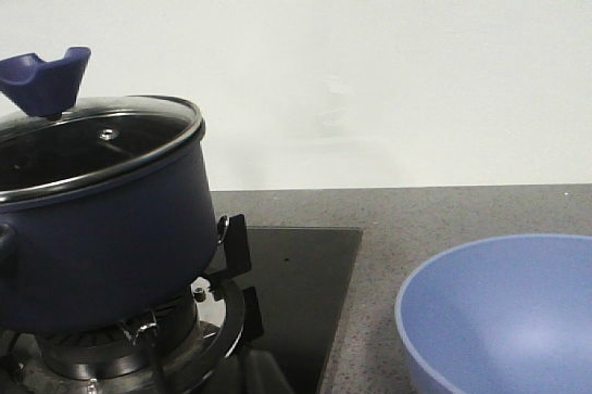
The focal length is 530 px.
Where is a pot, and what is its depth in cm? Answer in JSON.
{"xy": [72, 211], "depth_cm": 25.4}
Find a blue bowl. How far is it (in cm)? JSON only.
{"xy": [494, 314], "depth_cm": 30.1}
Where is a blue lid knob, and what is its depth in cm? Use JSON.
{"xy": [42, 87], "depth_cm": 28.1}
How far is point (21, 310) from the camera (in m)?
0.28
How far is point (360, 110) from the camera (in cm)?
54.3
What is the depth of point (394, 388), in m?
0.31
